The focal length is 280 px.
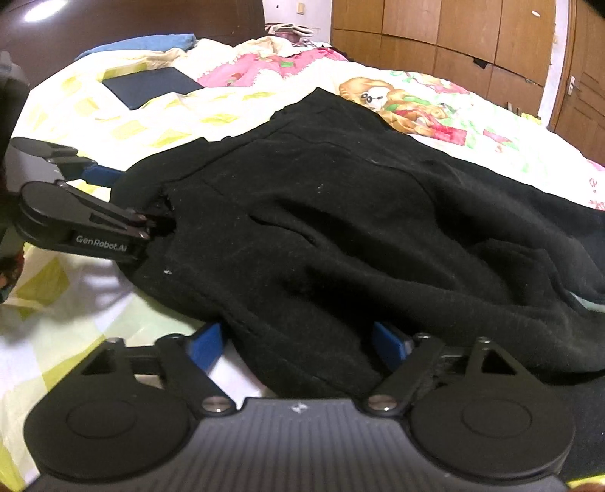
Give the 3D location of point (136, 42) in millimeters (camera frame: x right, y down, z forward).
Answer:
(-479, -632, 555)

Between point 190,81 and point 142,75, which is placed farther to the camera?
point 190,81

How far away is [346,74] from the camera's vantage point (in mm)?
732

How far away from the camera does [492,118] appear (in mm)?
644

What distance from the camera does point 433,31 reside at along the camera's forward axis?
4.412 feet

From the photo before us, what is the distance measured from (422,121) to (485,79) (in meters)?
1.683

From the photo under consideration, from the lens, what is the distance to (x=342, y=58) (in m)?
1.009

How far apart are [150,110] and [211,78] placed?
0.348 meters

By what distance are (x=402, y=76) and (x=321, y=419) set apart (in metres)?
1.057

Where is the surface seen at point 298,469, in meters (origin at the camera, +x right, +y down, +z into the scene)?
(0.000, 0.037, 0.039)

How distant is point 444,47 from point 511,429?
2235mm

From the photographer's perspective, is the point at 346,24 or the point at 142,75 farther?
the point at 346,24

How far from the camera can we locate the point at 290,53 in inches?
39.44

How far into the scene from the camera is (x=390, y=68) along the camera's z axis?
1701mm

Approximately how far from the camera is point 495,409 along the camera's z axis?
4.6 centimetres

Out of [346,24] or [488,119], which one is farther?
[346,24]

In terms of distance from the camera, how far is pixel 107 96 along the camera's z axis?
44.6 centimetres

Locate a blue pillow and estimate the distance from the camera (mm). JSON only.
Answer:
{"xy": [151, 41], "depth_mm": 582}
